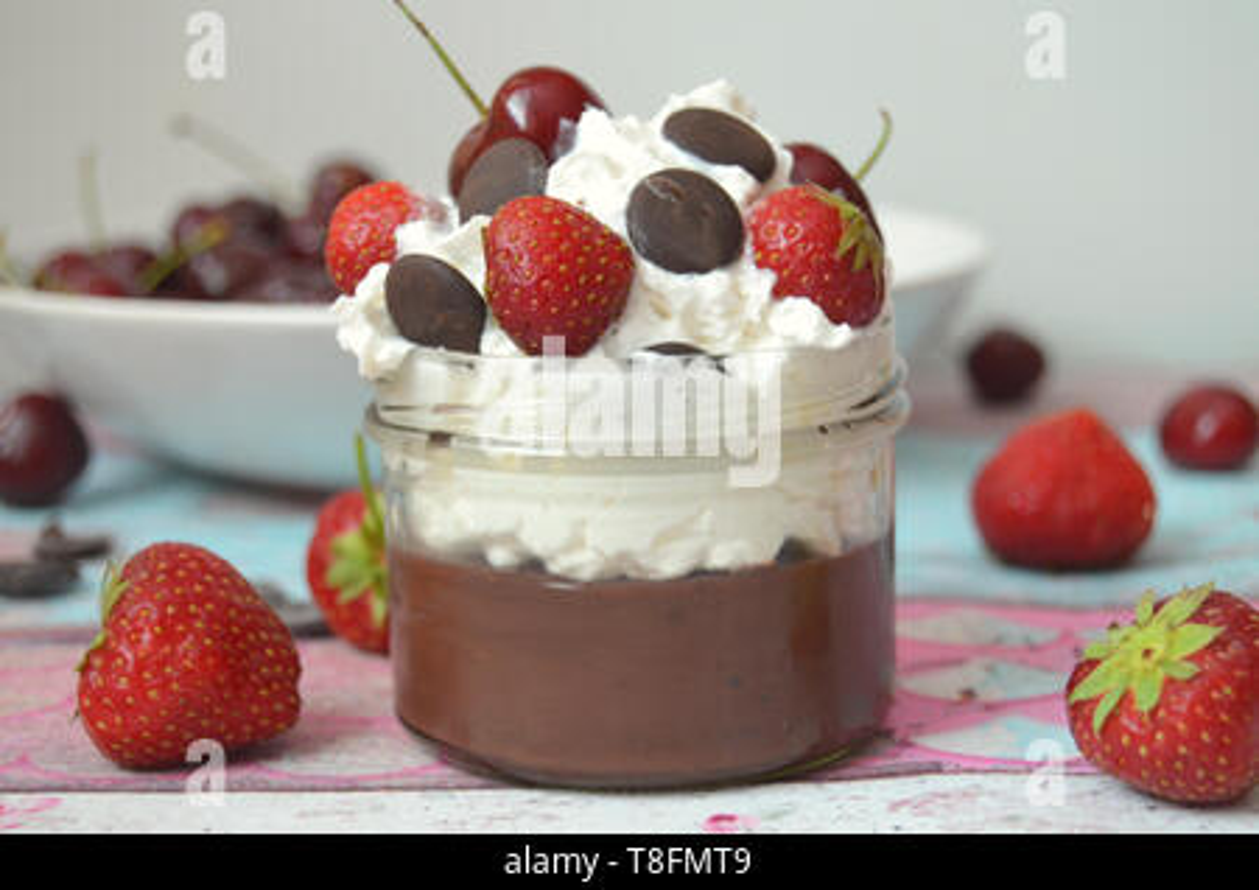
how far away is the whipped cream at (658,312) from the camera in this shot 43.4 cm
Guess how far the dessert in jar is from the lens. 42.5 cm
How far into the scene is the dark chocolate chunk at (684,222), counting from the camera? 43.1 cm
